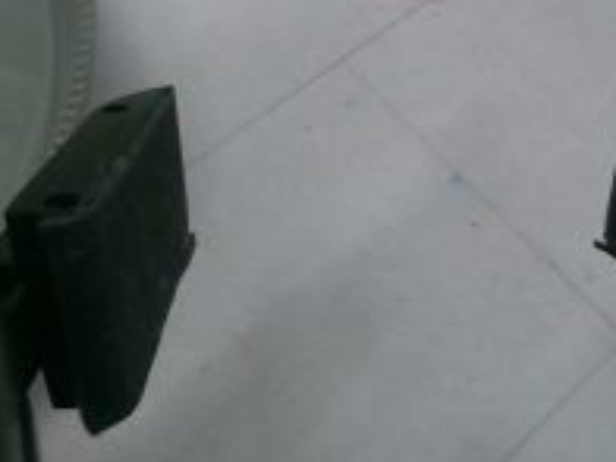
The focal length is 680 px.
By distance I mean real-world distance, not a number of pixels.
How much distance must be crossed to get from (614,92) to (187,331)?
0.115 meters

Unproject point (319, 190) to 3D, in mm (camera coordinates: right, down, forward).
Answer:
(3, -9, 156)

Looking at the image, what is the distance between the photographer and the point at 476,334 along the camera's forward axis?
0.461 ft

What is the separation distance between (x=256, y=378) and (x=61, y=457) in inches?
1.56

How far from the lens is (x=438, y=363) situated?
0.139 m

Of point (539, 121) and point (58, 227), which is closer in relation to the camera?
point (58, 227)

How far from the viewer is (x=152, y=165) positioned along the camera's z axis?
0.096 meters

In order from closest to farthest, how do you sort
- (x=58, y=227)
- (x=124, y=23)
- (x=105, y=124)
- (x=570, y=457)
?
(x=58, y=227) → (x=105, y=124) → (x=570, y=457) → (x=124, y=23)

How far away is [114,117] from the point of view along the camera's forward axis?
0.100 metres

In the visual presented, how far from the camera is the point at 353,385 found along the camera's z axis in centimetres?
13.8

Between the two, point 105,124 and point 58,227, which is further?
point 105,124

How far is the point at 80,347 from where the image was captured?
0.272 feet

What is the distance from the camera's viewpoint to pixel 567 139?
0.157 metres

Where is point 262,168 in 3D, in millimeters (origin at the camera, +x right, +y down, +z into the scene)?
(-10, -15, 159)

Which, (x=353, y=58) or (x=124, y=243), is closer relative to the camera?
(x=124, y=243)

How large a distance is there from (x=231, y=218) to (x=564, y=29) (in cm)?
9.7

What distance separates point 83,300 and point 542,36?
0.445 ft

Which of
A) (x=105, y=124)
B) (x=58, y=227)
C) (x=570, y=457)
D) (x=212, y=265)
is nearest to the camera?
(x=58, y=227)

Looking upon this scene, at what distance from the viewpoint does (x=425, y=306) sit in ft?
0.471

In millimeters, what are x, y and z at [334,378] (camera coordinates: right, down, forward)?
(6, 30, 139)

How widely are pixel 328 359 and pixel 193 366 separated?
2.7cm

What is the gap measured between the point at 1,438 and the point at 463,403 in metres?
0.097

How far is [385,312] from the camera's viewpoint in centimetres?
14.3
